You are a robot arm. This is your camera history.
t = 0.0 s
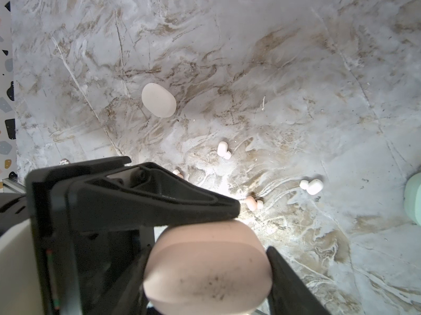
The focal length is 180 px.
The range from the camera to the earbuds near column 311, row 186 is 235mm.
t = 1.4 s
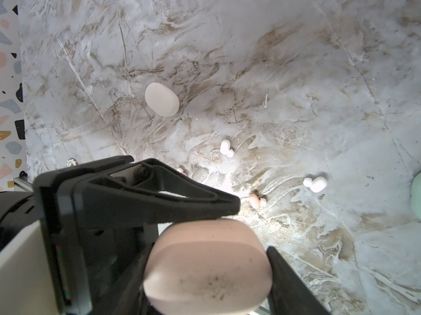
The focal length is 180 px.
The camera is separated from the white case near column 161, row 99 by 283mm.
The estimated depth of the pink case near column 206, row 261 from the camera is 77mm.
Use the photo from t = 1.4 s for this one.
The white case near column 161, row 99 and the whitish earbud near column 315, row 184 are 253mm apart.
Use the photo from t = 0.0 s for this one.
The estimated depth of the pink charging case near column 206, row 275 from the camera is 77mm.
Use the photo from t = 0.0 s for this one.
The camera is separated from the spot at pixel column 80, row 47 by 353mm.
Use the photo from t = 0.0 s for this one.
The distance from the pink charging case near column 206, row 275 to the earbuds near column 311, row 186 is 209mm.
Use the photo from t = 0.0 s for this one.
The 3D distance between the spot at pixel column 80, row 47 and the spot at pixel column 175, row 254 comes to 446mm.
